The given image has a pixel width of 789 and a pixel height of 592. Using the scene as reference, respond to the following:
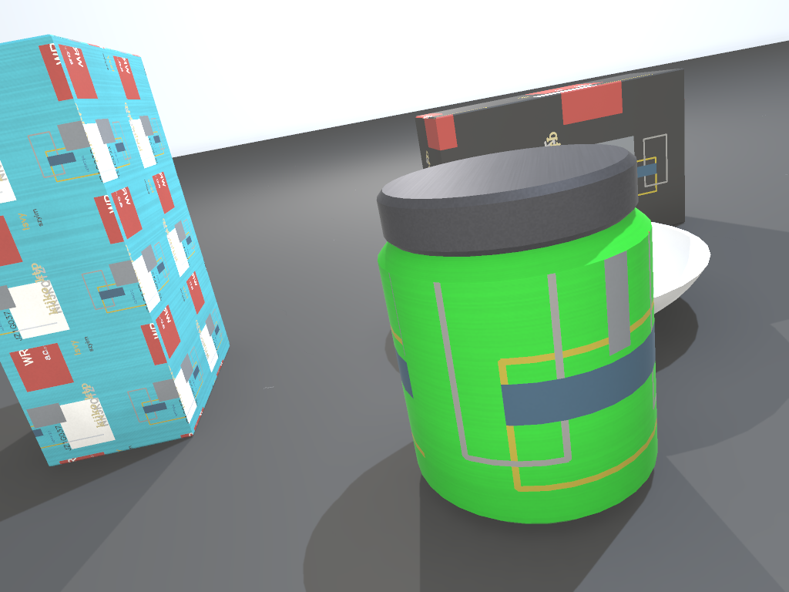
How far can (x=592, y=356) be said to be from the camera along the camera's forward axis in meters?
0.141

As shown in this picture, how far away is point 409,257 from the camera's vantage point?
15.2cm

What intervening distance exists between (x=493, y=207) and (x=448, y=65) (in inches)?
116.81

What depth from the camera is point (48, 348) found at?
0.749ft

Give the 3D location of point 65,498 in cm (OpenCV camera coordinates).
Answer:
(-12.9, 7.9, 22.2)

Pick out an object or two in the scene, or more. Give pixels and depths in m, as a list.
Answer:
- box [97, 257]: 0.219 m

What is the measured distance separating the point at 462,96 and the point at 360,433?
2913 millimetres

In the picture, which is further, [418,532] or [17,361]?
[17,361]

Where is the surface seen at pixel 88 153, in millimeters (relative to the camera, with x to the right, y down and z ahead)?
(-112, -52, 206)

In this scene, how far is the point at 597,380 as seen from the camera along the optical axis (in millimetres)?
144

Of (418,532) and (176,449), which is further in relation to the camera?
(176,449)

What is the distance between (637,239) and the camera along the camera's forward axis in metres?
0.142

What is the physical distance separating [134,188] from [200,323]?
0.080 m

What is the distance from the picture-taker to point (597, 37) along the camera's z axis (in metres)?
2.807

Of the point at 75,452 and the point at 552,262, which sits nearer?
the point at 552,262

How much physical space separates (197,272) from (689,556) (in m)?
0.255

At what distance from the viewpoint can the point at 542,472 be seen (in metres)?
0.152

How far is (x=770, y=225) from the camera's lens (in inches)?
14.45
